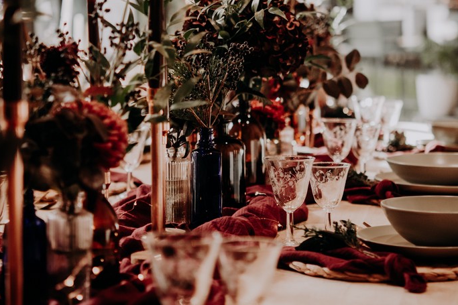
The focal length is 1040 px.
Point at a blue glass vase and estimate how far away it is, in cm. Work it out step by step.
Position in the image: (206, 179)
Endpoints: (205, 221), (208, 129)
Apparent span = sqrt((208 - 205)^2 + (221 - 129)^2) = 92 px
Real span ≈ 17.3 cm
Distance from the camera = focal length * real span / apparent span = 1040 * 17.3 / 92 = 195.6 cm
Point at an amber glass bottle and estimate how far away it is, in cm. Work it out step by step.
Position in the image: (103, 240)
Endpoints: (98, 191), (106, 286)
Apparent span = sqrt((106 - 98)^2 + (286 - 191)^2) = 95 px
Real span ≈ 14.7 cm
Distance from the camera = focal length * real span / apparent span = 1040 * 14.7 / 95 = 160.9 cm
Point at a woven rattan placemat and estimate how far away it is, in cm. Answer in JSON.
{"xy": [424, 269], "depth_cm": 169.9}
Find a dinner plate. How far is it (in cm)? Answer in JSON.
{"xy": [411, 249], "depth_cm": 172.1}
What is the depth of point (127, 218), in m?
1.952
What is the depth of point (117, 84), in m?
1.616
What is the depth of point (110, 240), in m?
1.611
